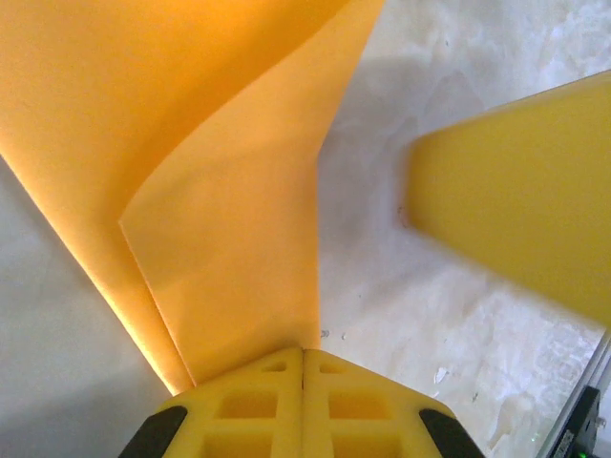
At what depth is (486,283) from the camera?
0.556 feet

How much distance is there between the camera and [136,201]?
6.0cm

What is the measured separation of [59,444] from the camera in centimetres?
6.2

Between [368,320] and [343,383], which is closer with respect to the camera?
[343,383]

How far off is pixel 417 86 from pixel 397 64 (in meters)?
0.012

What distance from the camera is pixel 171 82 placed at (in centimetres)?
6.1

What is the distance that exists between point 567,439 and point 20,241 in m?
0.407

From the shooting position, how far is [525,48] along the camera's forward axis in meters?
0.166

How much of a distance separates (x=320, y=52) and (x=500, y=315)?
163 millimetres

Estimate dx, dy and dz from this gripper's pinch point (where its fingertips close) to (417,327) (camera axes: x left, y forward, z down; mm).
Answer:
(-42, 41, 0)

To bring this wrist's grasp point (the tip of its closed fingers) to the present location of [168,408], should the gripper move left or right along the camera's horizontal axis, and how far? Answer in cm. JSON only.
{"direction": "left", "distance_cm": 2.3}

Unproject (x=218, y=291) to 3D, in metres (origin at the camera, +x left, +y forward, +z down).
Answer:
(0.016, 0.073, 0.012)

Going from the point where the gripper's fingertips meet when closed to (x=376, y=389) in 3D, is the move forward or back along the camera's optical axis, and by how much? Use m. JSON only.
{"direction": "back", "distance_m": 0.023}

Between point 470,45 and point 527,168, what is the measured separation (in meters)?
0.117

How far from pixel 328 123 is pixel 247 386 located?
0.061 metres

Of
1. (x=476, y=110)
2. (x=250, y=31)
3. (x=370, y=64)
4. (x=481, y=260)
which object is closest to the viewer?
(x=481, y=260)

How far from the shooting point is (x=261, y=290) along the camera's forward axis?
80mm

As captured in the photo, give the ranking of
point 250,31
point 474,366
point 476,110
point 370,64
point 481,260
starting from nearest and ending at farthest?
point 481,260
point 250,31
point 370,64
point 476,110
point 474,366

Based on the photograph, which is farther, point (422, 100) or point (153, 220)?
point (422, 100)

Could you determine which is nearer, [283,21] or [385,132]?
[283,21]

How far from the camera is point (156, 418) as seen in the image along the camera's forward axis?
2.39 inches

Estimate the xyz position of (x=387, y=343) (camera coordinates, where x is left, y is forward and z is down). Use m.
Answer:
(-0.029, 0.123, 0.037)

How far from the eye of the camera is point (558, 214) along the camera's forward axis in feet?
0.130

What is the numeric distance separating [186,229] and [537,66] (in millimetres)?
192

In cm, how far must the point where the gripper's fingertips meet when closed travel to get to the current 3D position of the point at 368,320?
3.0

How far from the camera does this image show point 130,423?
70 millimetres

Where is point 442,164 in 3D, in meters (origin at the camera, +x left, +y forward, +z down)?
(-0.019, 0.049, -0.009)
